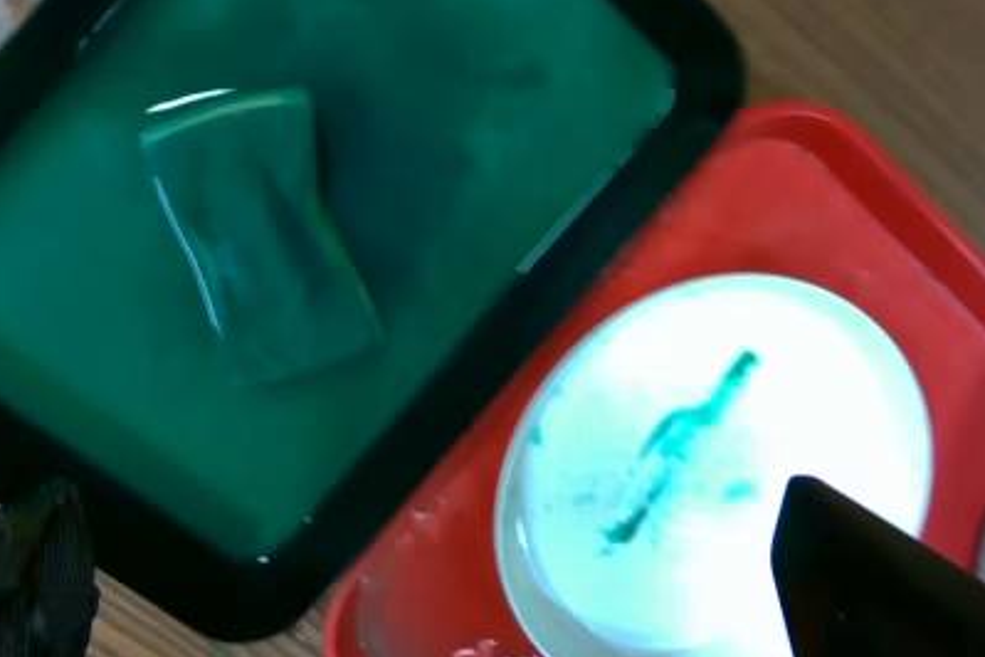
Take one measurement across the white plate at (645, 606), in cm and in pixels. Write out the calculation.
Real size: about 18.0 cm
Opposite edges: (502, 477), (929, 477)
Apparent size = 929 - 502 = 427 px
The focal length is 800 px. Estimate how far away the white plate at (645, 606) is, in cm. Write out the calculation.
Distance from the camera = focal length * real size / apparent size = 800 * 18.0 / 427 = 33.7 cm
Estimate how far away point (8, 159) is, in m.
0.269
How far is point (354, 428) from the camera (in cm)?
30.5
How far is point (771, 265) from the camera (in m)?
0.326
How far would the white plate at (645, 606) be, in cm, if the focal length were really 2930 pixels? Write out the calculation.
Distance from the camera = focal length * real size / apparent size = 2930 * 18.0 / 427 = 123.5 cm
